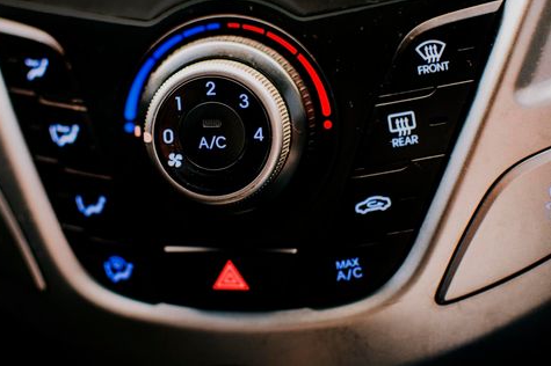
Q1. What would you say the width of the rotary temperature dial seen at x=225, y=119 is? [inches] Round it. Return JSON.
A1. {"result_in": 2}

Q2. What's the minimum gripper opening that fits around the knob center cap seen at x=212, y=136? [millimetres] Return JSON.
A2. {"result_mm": 21}

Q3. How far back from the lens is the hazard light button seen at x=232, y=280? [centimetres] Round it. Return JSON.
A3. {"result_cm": 40}

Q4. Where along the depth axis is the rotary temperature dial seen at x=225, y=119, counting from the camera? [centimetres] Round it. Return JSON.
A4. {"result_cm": 36}

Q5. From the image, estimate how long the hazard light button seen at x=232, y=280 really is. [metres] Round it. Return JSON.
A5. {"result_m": 0.05}

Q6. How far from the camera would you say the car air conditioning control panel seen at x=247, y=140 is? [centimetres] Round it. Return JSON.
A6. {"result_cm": 37}

